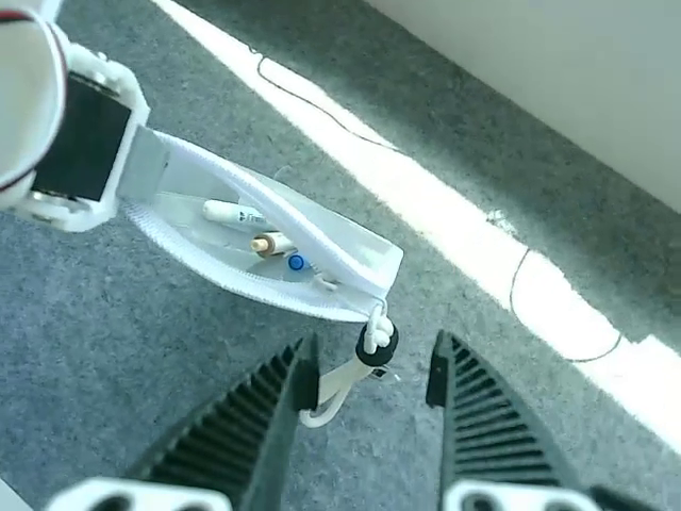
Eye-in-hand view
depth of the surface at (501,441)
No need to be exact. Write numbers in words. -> three inches
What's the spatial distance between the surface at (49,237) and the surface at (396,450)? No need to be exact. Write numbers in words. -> twelve inches
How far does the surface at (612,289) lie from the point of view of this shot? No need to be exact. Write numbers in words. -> sixteen inches
